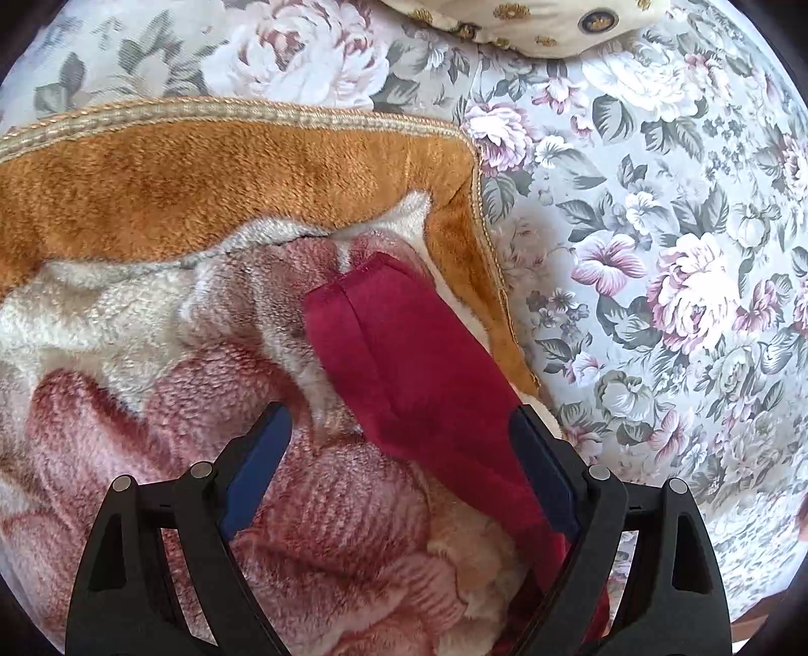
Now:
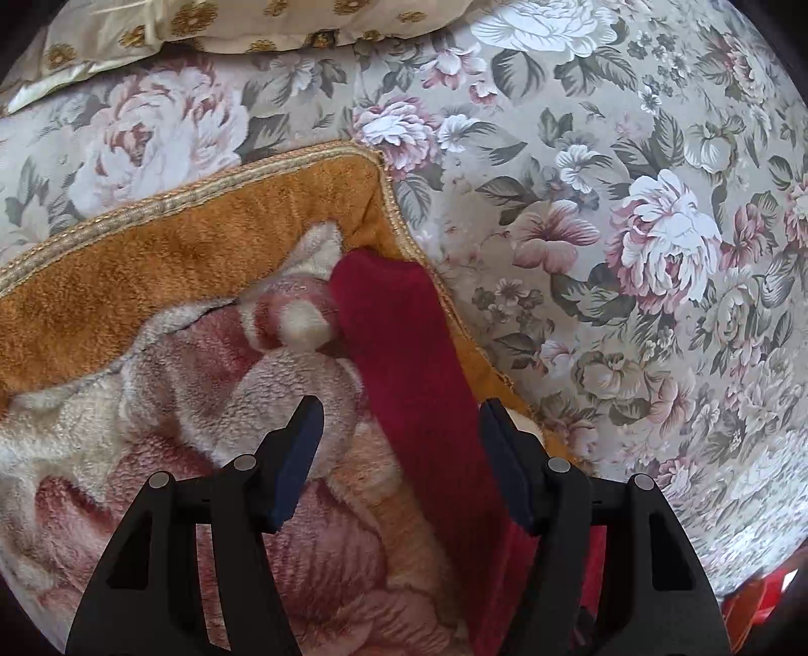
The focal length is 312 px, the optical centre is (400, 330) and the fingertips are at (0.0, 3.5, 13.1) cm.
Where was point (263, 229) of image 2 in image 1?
[380, 176]
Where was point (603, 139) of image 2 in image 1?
[666, 194]
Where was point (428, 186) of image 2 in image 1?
[516, 190]
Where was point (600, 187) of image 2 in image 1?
[655, 233]
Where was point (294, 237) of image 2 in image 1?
[399, 194]
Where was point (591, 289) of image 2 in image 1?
[629, 316]
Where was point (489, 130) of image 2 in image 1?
[578, 158]
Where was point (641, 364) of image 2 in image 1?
[654, 392]
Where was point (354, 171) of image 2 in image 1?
[458, 155]
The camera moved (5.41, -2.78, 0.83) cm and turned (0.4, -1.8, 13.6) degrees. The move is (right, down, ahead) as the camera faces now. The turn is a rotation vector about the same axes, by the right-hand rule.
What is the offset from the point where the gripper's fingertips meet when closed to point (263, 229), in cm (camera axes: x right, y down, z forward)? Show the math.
In image 1: (380, 176)
Lens distortion: too large to triangulate
Estimated depth ≈ 17.1 cm
Right of the camera ≈ -8.4 cm
Down from the camera ≈ -6.2 cm
Offset = (right, down, depth) - fingertips = (-8.4, -6.2, 17.1) - (0.0, 3.5, 13.1) = (-8.4, -9.7, 4.0) cm
Between the fingers? no
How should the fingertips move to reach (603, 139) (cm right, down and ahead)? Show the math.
In image 1: (666, 194)
Lens distortion: too large to triangulate
Estimated depth ≈ 17.2 cm
Right of the camera ≈ 16.0 cm
Down from the camera ≈ -15.1 cm
Offset = (right, down, depth) - fingertips = (16.0, -15.1, 17.2) - (0.0, 3.5, 13.1) = (16.0, -18.6, 4.1) cm
Between the fingers? no
